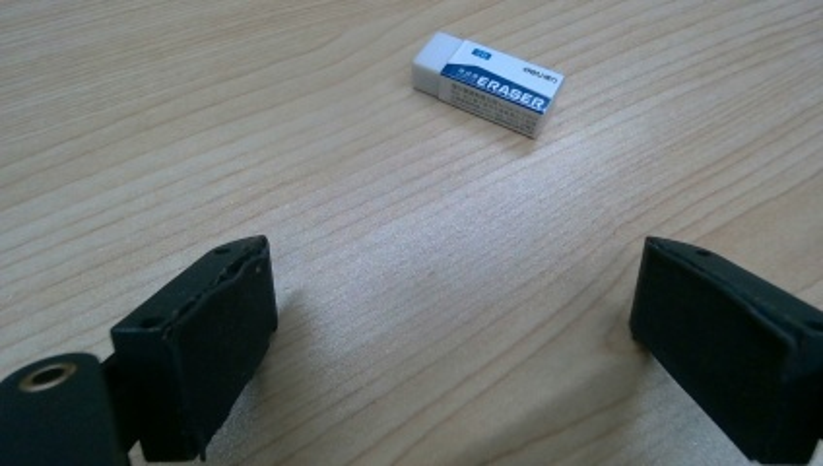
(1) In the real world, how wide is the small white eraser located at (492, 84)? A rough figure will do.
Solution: about 19 mm
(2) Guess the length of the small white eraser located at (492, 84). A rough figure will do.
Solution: about 42 mm
